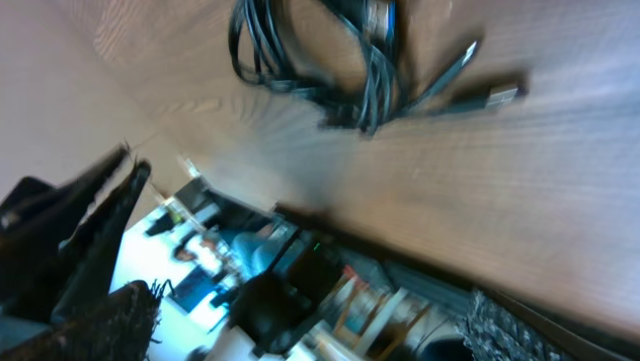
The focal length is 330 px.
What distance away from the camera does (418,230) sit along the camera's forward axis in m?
0.31

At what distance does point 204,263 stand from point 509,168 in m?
3.36

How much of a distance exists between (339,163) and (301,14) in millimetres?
143

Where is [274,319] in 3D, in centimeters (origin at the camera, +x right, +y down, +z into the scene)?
(-5.1, 15.7, 36.9)

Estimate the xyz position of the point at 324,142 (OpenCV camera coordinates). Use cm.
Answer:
(0.4, -3.6, 31.4)

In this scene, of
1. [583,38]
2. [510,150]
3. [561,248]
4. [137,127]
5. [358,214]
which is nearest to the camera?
[583,38]

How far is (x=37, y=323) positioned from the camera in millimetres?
144

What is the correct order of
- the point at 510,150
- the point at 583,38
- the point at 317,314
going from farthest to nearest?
the point at 317,314 → the point at 510,150 → the point at 583,38

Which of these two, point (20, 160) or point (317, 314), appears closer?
point (317, 314)

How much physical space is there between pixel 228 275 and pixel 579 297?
10.904ft

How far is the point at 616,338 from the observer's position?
228 millimetres

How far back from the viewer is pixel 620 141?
143mm

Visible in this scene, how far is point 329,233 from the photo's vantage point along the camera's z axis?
0.43 meters

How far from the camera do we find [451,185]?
0.770 feet

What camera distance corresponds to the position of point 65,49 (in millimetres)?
687

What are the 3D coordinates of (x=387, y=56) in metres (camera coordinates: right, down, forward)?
(0.038, -0.070, 0.184)

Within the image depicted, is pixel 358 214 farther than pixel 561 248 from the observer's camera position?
Yes

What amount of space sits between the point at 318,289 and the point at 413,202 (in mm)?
201

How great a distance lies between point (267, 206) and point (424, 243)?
358 mm

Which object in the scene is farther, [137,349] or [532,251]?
[532,251]

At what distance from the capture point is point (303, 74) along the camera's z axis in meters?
0.26

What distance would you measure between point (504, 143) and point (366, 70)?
9.4cm

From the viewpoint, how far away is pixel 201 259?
3.20 meters
